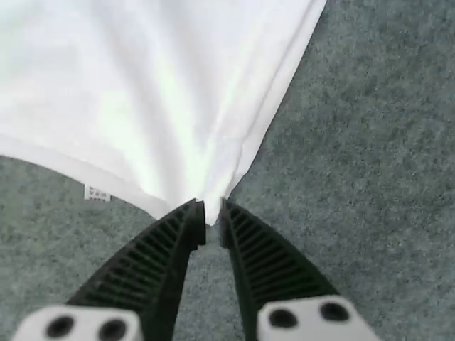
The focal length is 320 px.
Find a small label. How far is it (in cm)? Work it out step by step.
Pixel: (96, 192)
Edge pixels: (84, 191), (110, 194)
Span in the image = √((110 − 84)² + (194 − 191)²) = 26 px
Actual span ≈ 1.3 cm
Distance from the camera = focal length × actual span / span in the image = 320 × 1.3 / 26 = 16.0 cm
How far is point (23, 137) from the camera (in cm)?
15.7
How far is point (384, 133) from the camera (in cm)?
18.4
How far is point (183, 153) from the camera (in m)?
0.17
